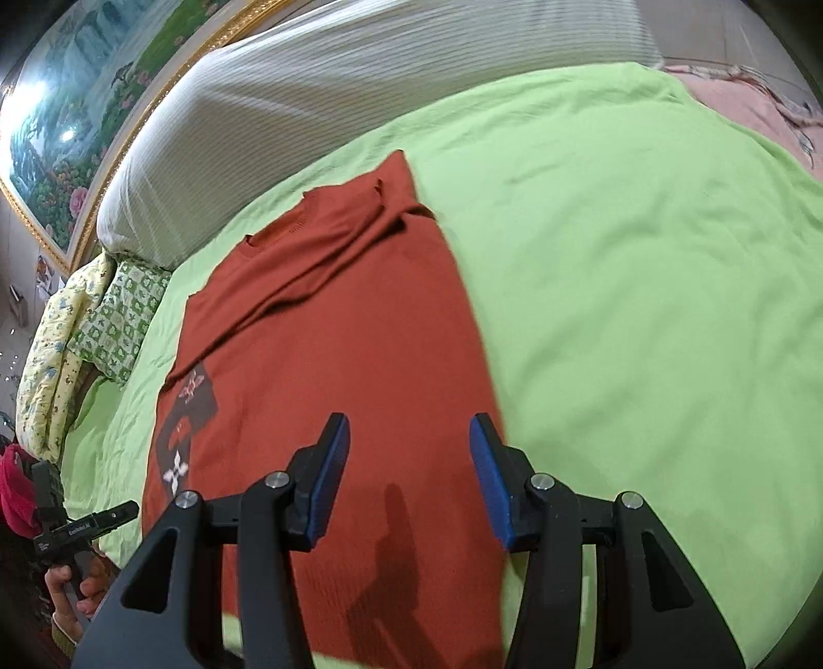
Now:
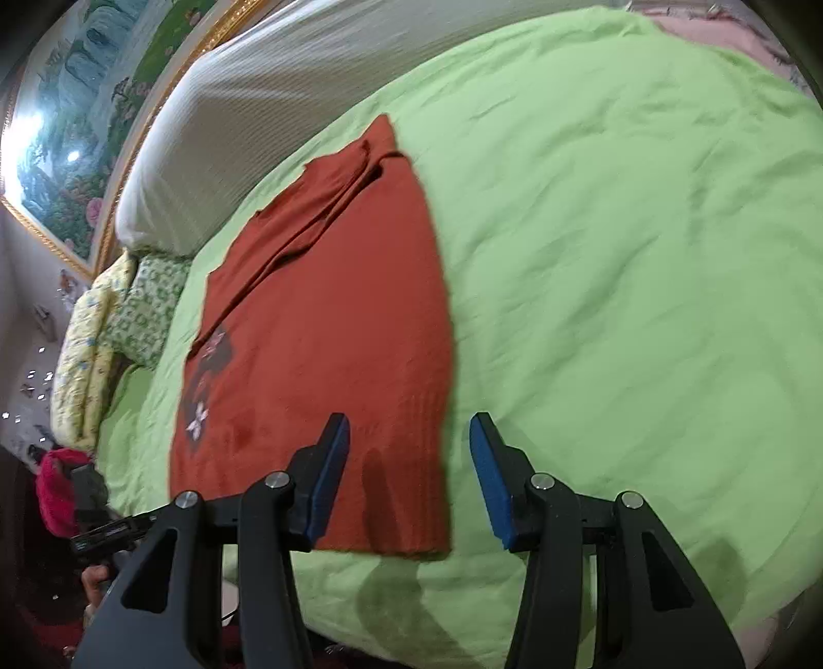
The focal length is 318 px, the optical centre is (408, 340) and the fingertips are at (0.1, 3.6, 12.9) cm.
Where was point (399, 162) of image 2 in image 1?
[426, 222]
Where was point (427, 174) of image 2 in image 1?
[457, 242]
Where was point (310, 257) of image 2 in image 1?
[310, 308]
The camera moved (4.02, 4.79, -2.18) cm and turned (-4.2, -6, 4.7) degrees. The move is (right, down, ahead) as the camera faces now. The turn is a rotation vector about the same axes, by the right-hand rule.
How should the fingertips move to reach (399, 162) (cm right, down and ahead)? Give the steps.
Same point in image 1: (426, 222)
Lens distortion: large, but it has little effect on this depth
Corrected for the turn = (426, 222) rotated by (4.2, 6, -4.7) degrees = (450, 191)
Shift in x = 450 - 399 = 51 px
Pixels from centre = 450 - 408 = 42 px
Depth = (focal length * move right - pixels from centre * move ahead) / shift = (318 * 4.02 - 42 * (-2.18)) / 51 = (1278.36 - (-91.56)) / 51 = 1369.92 / 51 = 26.9 cm
Right of the camera ≈ -0.8 cm
Down from the camera ≈ -17.0 cm
From the fingertips = (right, down, depth) - fingertips = (-0.8, -17.0, 26.9) - (0.1, 3.6, 12.9) = (-0.9, -20.6, 14.0) cm
Between the fingers? no
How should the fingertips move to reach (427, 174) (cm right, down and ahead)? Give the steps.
Same point in image 1: (457, 242)
Lens distortion: large, but it has little effect on this depth
Corrected for the turn = (457, 242) rotated by (4.2, 6, -4.7) degrees = (484, 208)
Shift in x = 484 - 427 = 57 px
Pixels from centre = 484 - 408 = 76 px
Depth = (focal length * move right - pixels from centre * move ahead) / shift = (318 * 4.02 - 76 * (-2.18)) / 57 = (1278.36 - (-165.68)) / 57 = 1444.04 / 57 = 25.3 cm
Right of the camera ≈ 1.7 cm
Down from the camera ≈ -14.6 cm
From the fingertips = (right, down, depth) - fingertips = (1.7, -14.6, 25.3) - (0.1, 3.6, 12.9) = (1.6, -18.2, 12.4) cm
Between the fingers? no
